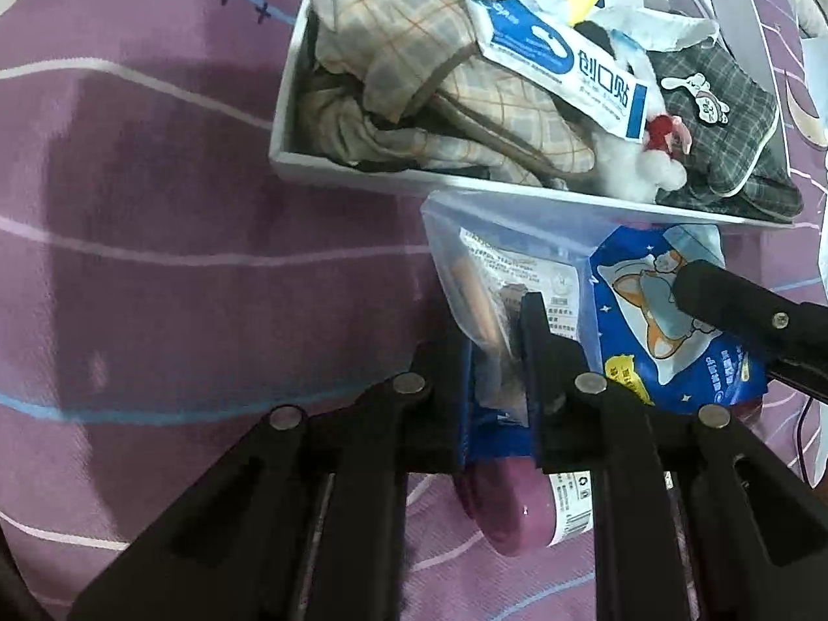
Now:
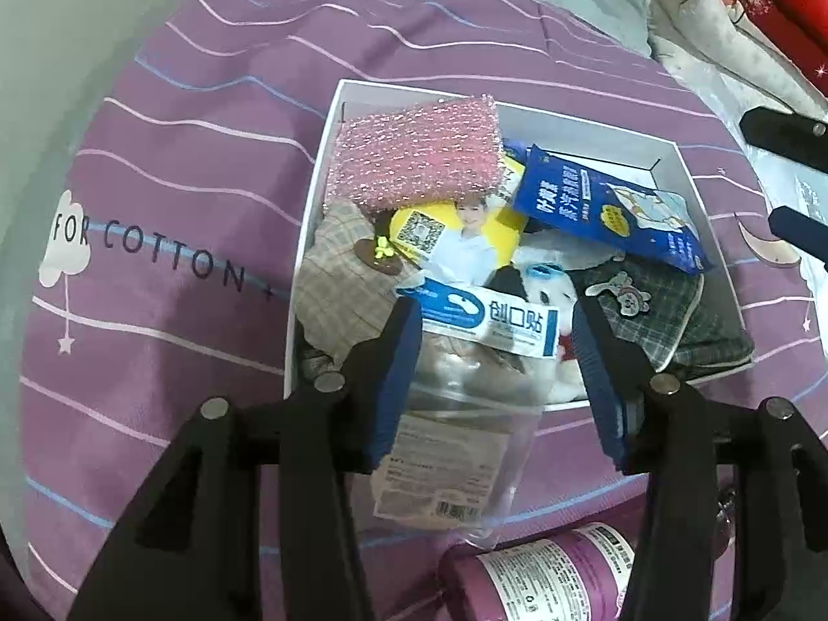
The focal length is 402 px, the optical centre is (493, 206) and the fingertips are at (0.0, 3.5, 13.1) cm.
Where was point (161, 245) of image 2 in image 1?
out of view
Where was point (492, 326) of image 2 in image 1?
[581, 80]
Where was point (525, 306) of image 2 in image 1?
[614, 69]
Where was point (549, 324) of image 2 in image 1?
[635, 100]
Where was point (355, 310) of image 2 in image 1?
[406, 14]
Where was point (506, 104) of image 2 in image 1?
out of view
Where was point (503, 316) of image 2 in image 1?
[592, 71]
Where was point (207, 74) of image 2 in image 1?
out of view
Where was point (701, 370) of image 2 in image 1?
[759, 213]
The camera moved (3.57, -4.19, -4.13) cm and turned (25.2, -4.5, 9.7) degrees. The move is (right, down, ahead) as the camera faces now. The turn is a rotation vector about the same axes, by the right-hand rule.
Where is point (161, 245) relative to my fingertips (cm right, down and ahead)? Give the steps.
Same point in image 1: out of view, so can't triangulate
Depth ≈ 13.3 cm
Right of the camera ≈ -14.8 cm
Down from the camera ≈ 1.8 cm
From the fingertips = (right, down, depth) − fingertips = (-14.8, 1.8, 13.3) − (0.0, 3.5, 13.1) = (-14.8, -1.7, 0.2) cm
Between the fingers? no
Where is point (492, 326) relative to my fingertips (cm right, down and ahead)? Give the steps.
Same point in image 1: (581, 80)
Lens distortion: small
Corrected for the turn = (581, 80) rotated by (-25.2, 4.5, -9.7) degrees = (603, 244)
Shift in x = 603 − 492 = 111 px
Pixels from centre = 603 − 493 = 110 px
Depth = (focal length × move right − pixels from centre × move ahead) ÷ shift = (402 × 3.57 − 110 × (-4.13)) ÷ 111 = (1435.14 − (-454.3)) ÷ 111 = 1889.44 ÷ 111 = 17.0 cm
Right of the camera = (x − centre x) × depth ÷ focal length = (492 − 493) × 17.0 ÷ 402 = 0.0 cm
Down from the camera = (y − centre y) × depth ÷ focal length = (326 − 206) × 17.0 ÷ 402 = 5.1 cm
From the fingertips = (right, down, depth) − fingertips = (0.0, 5.1, 17.0) − (0.0, 3.5, 13.1) = (0.0, 1.6, 3.9) cm
Between the fingers? no
